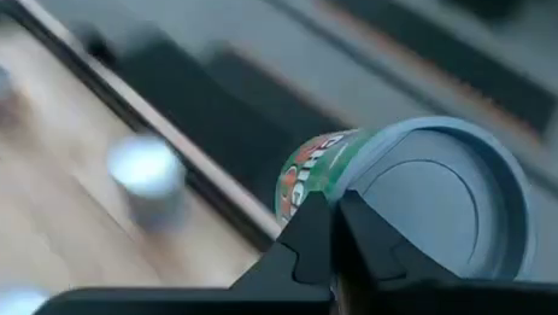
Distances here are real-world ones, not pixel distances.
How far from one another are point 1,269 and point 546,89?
245.5 centimetres

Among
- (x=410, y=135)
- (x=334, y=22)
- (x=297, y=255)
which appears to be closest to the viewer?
(x=297, y=255)

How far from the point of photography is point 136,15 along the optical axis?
6.356 feet

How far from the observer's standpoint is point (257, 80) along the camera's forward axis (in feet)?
5.912

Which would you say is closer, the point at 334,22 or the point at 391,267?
the point at 391,267

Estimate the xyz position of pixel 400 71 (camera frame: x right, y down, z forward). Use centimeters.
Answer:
(62.4, -44.0, 198.3)

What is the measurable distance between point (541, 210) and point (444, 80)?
2.527ft

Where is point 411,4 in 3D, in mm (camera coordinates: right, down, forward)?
(813, -939, 2349)

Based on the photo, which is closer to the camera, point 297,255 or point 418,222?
point 297,255

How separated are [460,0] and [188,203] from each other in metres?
2.521

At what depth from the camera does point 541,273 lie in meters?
1.450

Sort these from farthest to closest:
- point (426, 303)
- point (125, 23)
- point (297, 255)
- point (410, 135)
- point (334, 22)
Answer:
point (334, 22)
point (125, 23)
point (410, 135)
point (297, 255)
point (426, 303)

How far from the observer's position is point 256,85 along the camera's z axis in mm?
1786

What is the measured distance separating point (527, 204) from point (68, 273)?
453mm

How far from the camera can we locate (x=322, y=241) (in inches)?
2.94

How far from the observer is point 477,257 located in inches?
5.16

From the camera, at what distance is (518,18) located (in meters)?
2.435

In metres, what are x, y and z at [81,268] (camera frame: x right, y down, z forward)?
(-0.218, 0.122, 0.441)

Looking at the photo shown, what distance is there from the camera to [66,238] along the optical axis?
0.457 m

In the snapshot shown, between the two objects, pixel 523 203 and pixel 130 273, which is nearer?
pixel 523 203

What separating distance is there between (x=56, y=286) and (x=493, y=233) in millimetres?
443

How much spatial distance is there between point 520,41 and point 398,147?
8.843 feet

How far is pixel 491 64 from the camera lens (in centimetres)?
213.2
